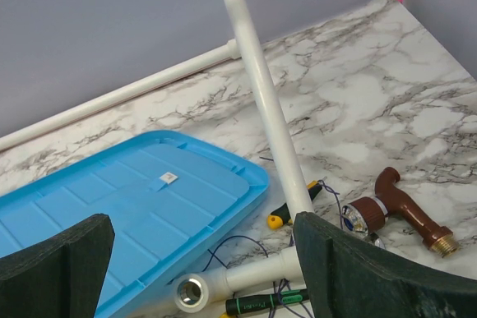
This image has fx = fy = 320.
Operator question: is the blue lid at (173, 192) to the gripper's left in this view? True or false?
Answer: True
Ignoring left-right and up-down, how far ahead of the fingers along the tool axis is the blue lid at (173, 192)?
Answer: About 16.3 centimetres
